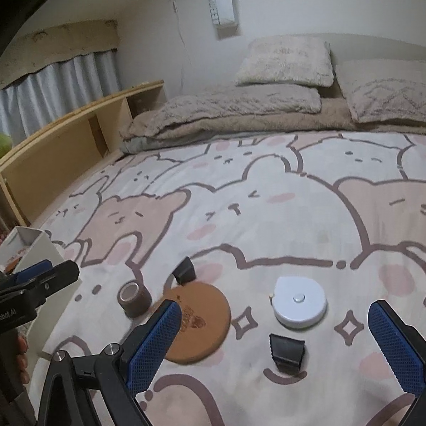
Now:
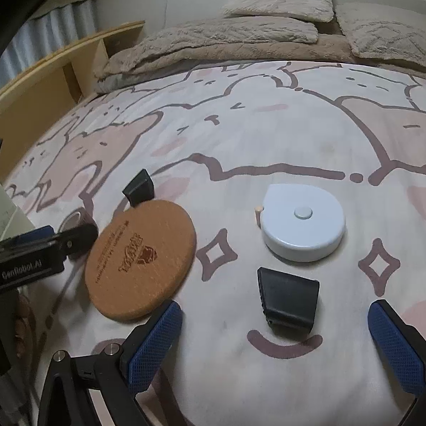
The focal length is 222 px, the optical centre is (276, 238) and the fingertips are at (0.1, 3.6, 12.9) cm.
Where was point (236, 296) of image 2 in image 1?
[257, 349]
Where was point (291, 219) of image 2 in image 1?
[291, 302]
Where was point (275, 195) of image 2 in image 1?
[281, 286]
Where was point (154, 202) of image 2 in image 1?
[197, 283]
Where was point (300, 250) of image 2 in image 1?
[296, 322]
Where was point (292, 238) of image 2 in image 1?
[290, 314]
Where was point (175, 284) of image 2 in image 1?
[218, 341]
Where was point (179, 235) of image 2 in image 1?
[218, 309]
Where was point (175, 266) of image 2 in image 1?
[218, 330]
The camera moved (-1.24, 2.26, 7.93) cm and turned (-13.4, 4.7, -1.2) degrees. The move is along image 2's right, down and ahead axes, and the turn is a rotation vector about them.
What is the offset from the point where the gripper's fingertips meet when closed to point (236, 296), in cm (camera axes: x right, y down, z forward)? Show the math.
In image 1: (257, 349)
Lens distortion: too large to triangulate
Estimated depth: about 11.5 cm
Right of the camera = (x - centre x) * depth / focal length = (236 - 276) * 11.5 / 222 = -2.1 cm
Down from the camera = (y - centre y) * depth / focal length = (296 - 238) * 11.5 / 222 = 3.0 cm
Offset = (right, down, depth) - fingertips = (-2.1, 3.0, 11.5) - (0.1, 3.6, 12.9) = (-2.2, -0.6, -1.4) cm
Would the fingertips close on that exact spot? maybe
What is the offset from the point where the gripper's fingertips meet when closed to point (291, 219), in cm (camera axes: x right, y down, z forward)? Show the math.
In image 1: (291, 302)
Lens distortion: too large to triangulate
Estimated depth: about 12.7 cm
Right of the camera = (x - centre x) * depth / focal length = (291 - 276) * 12.7 / 222 = 0.9 cm
Down from the camera = (y - centre y) * depth / focal length = (219 - 238) * 12.7 / 222 = -1.1 cm
Offset = (right, down, depth) - fingertips = (0.9, -1.1, 12.7) - (0.1, 3.6, 12.9) = (0.8, -4.7, -0.2) cm
Would the fingertips close on that exact spot? no
